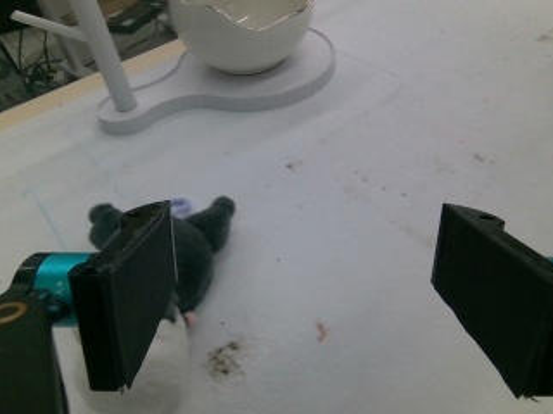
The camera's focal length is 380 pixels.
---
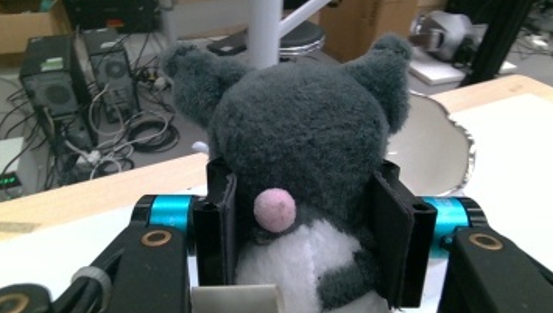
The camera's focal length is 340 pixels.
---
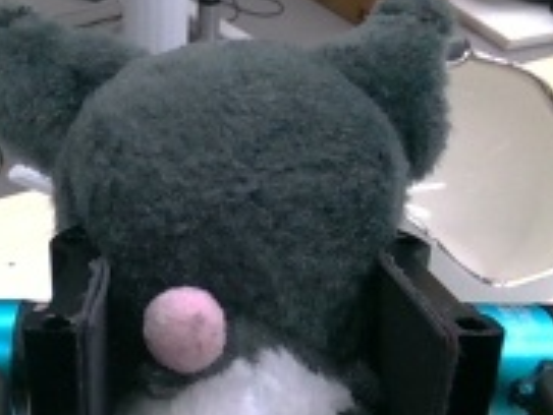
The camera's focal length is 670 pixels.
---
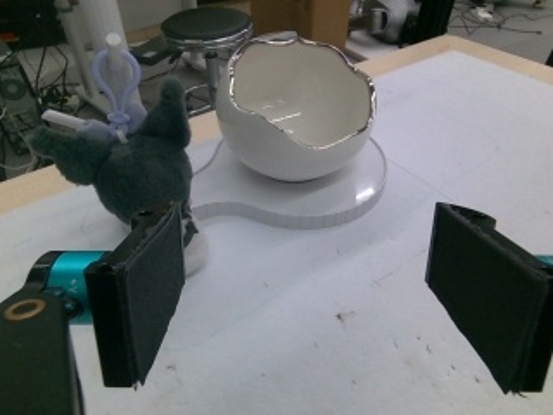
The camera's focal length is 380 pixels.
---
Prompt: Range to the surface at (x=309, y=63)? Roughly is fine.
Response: 35 cm from the camera.

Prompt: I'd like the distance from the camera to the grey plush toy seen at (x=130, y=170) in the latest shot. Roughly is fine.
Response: It's roughly 22 cm from the lens.

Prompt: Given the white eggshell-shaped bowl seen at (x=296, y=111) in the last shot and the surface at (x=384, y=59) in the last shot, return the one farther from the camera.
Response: It would be the surface at (x=384, y=59) in the last shot.

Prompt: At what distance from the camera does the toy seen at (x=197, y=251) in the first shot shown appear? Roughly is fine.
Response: The toy seen at (x=197, y=251) in the first shot shown sits about 20 cm away.

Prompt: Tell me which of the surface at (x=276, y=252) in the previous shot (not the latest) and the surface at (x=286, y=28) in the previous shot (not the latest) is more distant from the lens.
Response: The surface at (x=286, y=28) in the previous shot (not the latest) is further.

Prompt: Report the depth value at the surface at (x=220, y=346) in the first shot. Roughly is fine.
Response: Close to 21 cm.

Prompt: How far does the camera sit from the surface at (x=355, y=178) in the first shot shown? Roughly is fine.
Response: It's roughly 29 cm from the lens.

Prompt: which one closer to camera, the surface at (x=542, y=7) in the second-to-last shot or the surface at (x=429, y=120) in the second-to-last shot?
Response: That would be the surface at (x=429, y=120) in the second-to-last shot.

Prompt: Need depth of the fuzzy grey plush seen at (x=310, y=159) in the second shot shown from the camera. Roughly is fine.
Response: It's about 8 cm away.

